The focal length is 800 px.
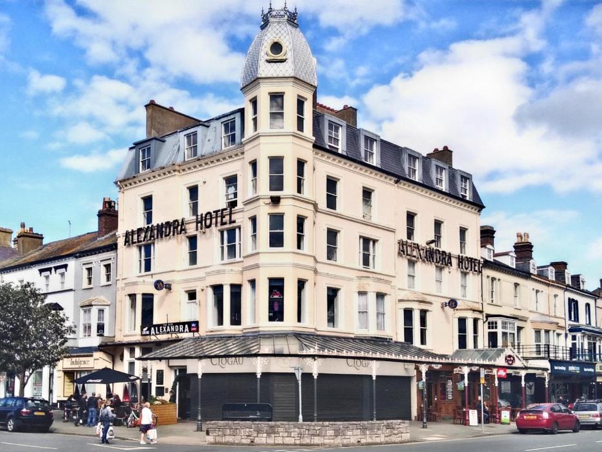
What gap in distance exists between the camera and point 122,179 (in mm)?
48957

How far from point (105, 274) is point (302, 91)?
18.3m

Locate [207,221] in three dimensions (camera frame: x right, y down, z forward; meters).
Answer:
(-5.10, -0.25, 43.71)

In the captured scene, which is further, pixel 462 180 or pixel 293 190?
pixel 462 180

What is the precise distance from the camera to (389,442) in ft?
104

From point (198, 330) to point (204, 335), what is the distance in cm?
44

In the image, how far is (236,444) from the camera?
30089 mm

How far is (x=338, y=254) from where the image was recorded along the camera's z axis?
43013 millimetres

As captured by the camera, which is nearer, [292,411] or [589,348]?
[292,411]

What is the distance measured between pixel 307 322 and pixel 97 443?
1285cm

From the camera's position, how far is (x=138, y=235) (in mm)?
47193

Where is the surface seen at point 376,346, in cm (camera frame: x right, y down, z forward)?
(392, 629, 4146)

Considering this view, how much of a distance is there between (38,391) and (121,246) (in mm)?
11779

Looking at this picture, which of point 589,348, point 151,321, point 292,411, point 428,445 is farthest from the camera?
point 589,348

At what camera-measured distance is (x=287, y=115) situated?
40.3 m

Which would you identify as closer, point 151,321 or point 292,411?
point 292,411

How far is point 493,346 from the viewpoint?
2100 inches

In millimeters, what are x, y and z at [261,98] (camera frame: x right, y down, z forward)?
(-1983, -6438, 40334)

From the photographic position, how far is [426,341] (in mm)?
47864

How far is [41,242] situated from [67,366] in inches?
736

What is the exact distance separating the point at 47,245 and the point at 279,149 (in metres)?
30.6

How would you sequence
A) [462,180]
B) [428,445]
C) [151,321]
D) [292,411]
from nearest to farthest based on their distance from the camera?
[428,445] → [292,411] → [151,321] → [462,180]

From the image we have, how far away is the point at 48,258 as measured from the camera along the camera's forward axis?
179 ft
